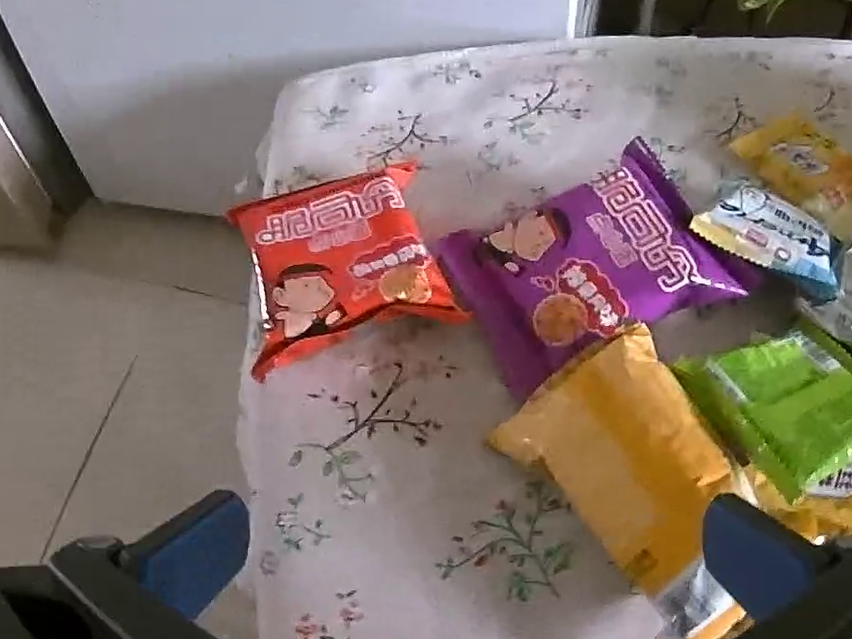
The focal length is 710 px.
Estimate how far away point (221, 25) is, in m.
0.47
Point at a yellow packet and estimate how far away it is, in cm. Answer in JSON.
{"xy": [801, 160], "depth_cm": 35.1}
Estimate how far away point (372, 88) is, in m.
0.41
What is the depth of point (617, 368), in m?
0.25
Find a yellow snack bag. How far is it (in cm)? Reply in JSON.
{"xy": [843, 500], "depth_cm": 24.0}
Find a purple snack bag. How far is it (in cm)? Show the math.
Pixel: (607, 254)
Endpoints: (480, 325), (690, 216)
Size in the image = sqrt((690 - 480)**2 + (325 - 216)**2) = 237 px
Physical size ~ 10.3 cm
Depth = focal length * physical size / size in the image = 710 * 10.3 / 237 = 30.9 cm
